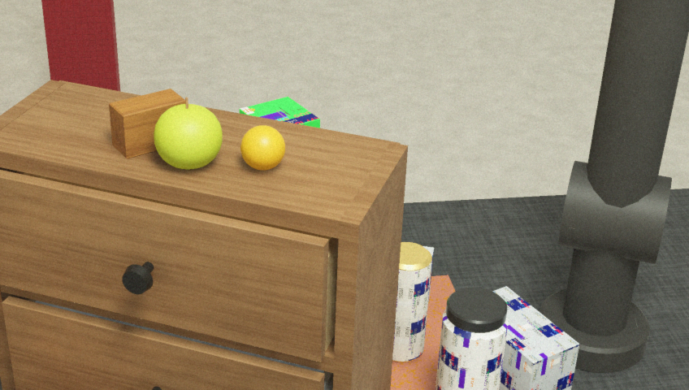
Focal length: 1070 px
Q1. Could you estimate how far the block at 139,121 is from the camera?
1. 61 cm 2. 150 cm 3. 234 cm 4. 96 cm
A1. 4

Q2. Need depth of the ball at 262,147 from the camera.
1. 427 cm 2. 200 cm 3. 914 cm 4. 93 cm
A2. 4

Q3. Can you tell how far the jar at 472,340 is from the camera?
1. 186 cm 2. 105 cm
A3. 2

